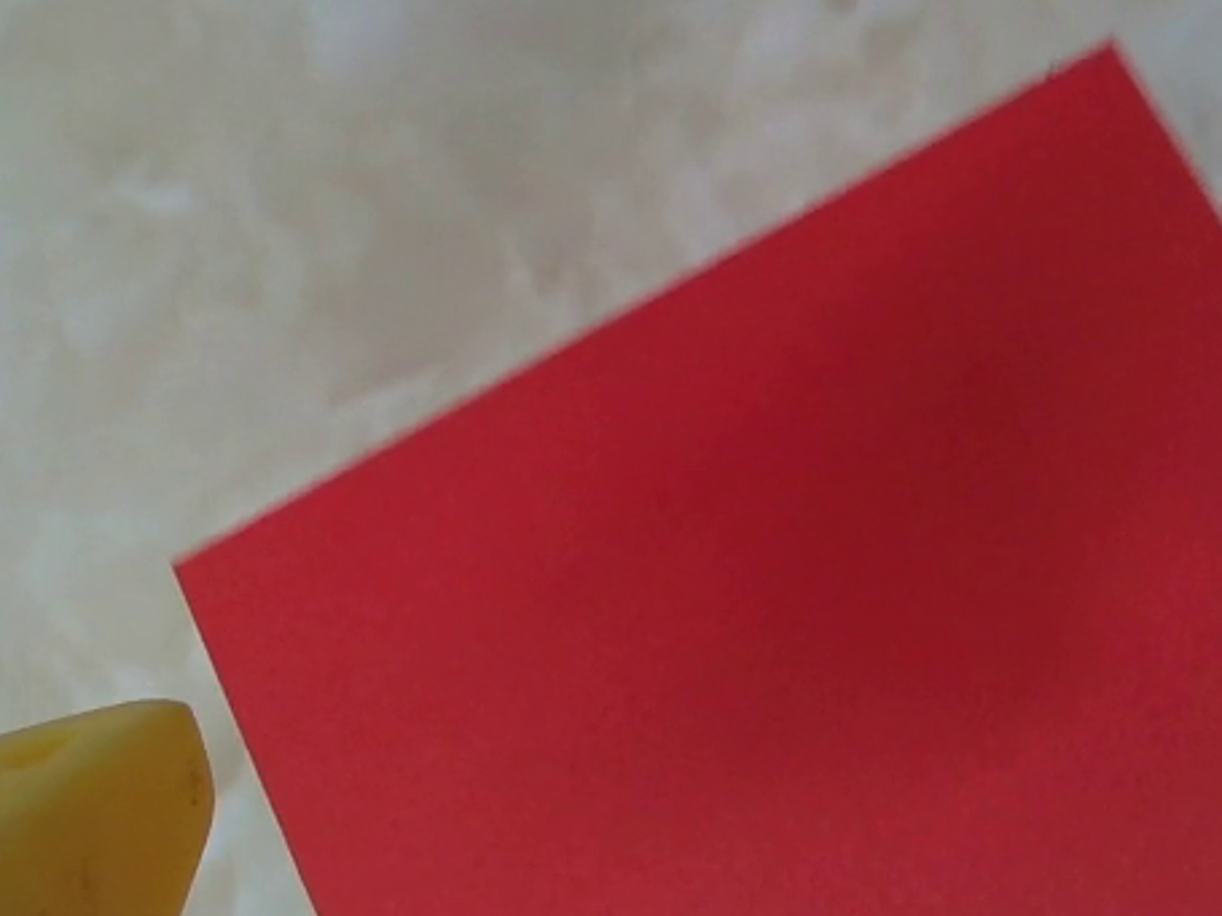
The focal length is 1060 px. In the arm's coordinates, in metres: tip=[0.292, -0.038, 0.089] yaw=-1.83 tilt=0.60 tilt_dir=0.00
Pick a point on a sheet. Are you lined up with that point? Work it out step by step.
Sheet: pixel (852, 584)
Where the gripper would land if lowered straight down: (805, 628)
Gap right in the image ≈ 0.007 m
Gap up in the image ≈ 0.007 m
Image right, in the arm's axes = (cos(yaw), sin(yaw)) = (cos(-1.83), sin(-1.83)) = (-0.256, -0.967)
Image up, in the arm's axes = (-sin(yaw), cos(yaw)) = (0.967, -0.256)
Move = gap right × image right + gap up × image up = 0.007 × (-0.256, -0.967) + 0.007 × (0.967, -0.256) = (0.005, -0.009) m
New position = tip + move = (0.292, -0.038) + (0.005, -0.009) = (0.297, -0.047) m
Length of the move = √(0.005² + (-0.009)²) = 0.010 m
Lined up (within 0.02 m)? 0.010 < 0.02, so yes
